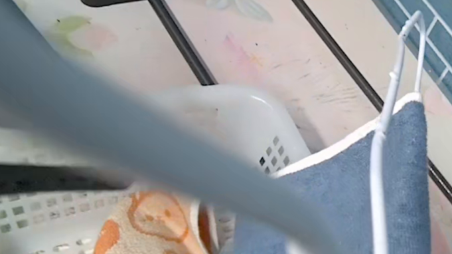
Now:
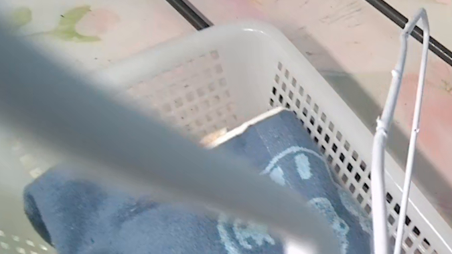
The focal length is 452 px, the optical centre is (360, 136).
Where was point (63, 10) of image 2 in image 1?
[61, 15]
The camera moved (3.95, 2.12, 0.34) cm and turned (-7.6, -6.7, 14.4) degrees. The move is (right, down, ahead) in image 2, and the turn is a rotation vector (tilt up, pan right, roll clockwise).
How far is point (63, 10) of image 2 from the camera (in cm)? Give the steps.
In image 1: (61, 15)
Lens distortion: small, but non-square pixels can throw off triangulation
Estimated depth ≈ 51.5 cm
